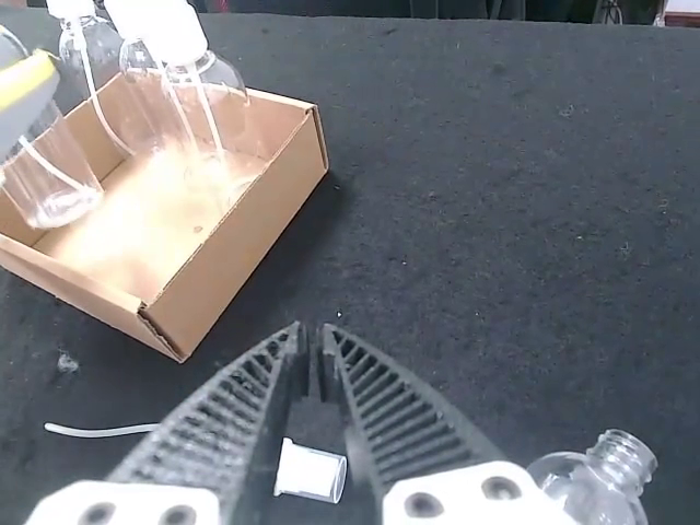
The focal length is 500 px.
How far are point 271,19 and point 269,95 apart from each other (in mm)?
166

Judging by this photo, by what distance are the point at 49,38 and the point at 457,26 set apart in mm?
361

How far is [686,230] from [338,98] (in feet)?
0.713

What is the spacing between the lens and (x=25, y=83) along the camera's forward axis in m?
0.197

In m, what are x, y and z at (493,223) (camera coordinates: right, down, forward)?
(0.080, -0.019, 0.261)

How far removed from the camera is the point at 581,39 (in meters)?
0.330

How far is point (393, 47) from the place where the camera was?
1.174 ft

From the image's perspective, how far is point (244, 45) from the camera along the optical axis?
15.37 inches

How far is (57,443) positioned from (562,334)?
0.783 ft

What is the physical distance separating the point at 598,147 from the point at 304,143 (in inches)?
6.50

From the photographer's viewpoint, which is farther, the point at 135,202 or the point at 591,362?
the point at 135,202

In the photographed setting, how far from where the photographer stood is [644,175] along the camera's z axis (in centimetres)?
26.4

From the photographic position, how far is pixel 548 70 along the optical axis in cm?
31.9

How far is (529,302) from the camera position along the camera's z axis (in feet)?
0.765

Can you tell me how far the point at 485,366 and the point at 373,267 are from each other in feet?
0.244

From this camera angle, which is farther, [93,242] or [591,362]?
[93,242]

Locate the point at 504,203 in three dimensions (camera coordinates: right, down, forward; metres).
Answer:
(0.088, -0.030, 0.267)

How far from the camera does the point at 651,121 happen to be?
0.283 m

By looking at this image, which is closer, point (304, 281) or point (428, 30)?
point (304, 281)

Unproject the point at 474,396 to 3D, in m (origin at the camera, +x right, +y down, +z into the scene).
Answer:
(0.057, 0.059, 0.213)

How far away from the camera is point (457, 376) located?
0.219 metres
